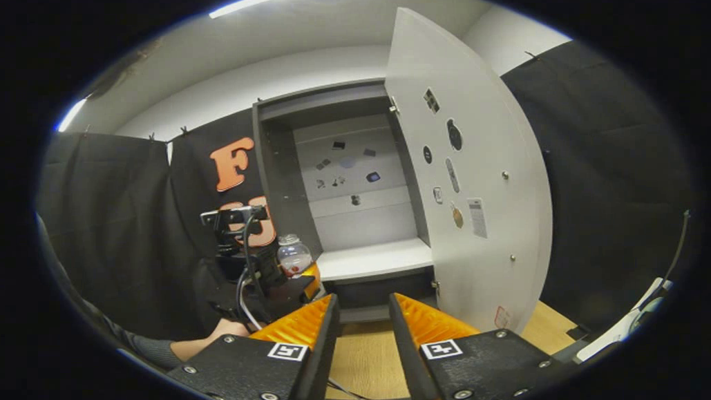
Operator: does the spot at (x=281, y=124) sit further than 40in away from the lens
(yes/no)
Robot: no
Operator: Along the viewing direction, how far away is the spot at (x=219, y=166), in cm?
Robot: About 95.7cm from the camera.
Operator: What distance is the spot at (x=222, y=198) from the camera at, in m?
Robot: 0.978m from the camera.
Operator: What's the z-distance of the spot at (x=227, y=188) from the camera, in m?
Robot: Somewhere near 0.979m.
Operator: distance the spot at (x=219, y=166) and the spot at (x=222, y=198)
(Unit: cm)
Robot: roughly 21.0cm
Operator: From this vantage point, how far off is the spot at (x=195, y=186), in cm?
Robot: 90.6cm.
